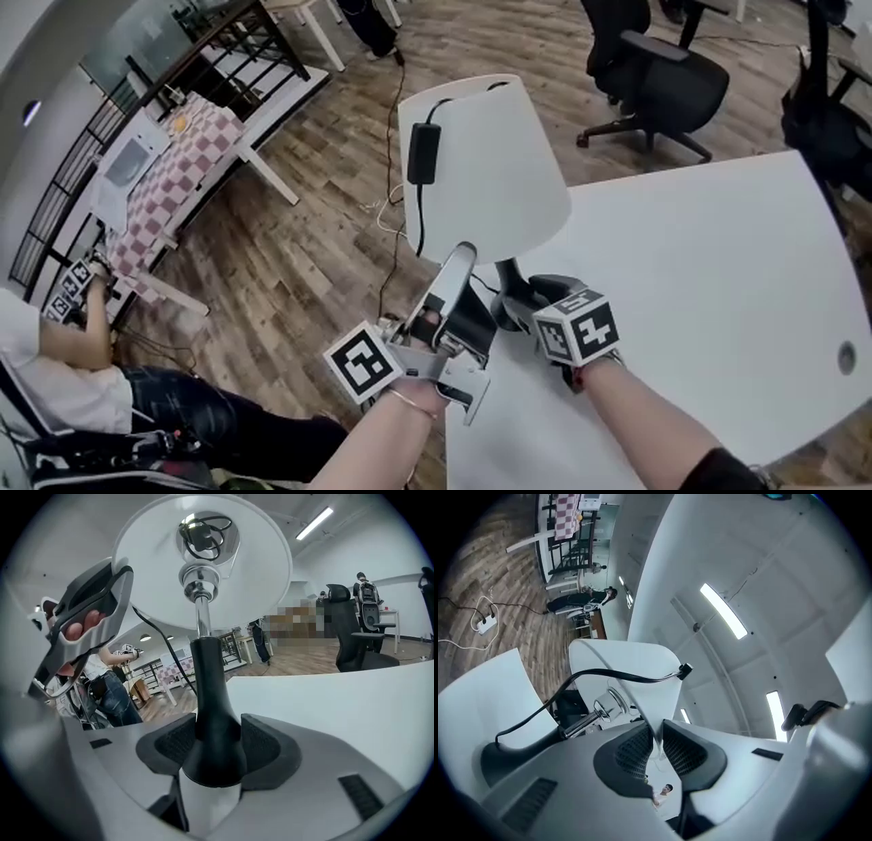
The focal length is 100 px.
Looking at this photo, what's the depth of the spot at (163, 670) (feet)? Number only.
5.6
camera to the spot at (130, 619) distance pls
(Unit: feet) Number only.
8.1
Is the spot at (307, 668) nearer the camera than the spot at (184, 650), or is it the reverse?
spot at (307, 668)
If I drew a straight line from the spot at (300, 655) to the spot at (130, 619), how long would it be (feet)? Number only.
15.9
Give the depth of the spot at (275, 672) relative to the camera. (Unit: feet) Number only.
6.0
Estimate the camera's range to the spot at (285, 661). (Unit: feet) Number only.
7.1
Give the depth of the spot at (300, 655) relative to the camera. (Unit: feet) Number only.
6.9
